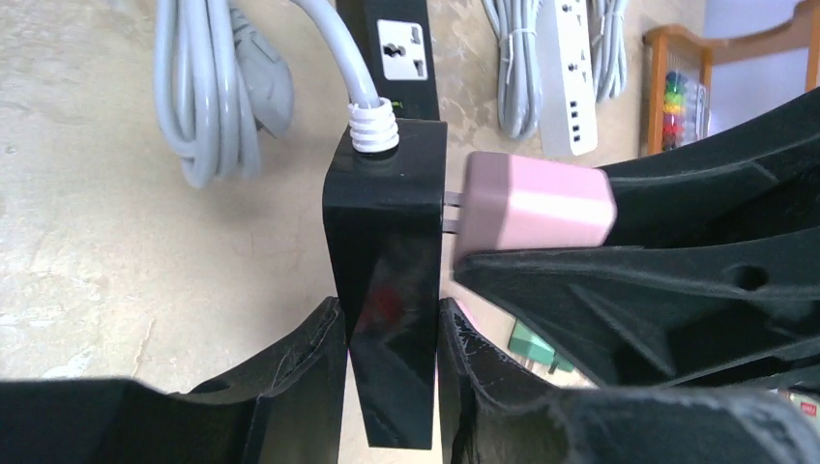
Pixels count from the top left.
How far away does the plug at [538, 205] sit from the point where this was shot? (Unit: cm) about 12.3cm
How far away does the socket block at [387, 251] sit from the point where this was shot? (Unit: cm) about 11.3cm
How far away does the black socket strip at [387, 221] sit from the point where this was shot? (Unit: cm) about 10.7cm
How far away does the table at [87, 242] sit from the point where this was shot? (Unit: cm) about 18.8cm
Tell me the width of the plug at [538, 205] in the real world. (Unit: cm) about 2.9cm
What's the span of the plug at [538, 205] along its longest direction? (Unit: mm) about 47mm
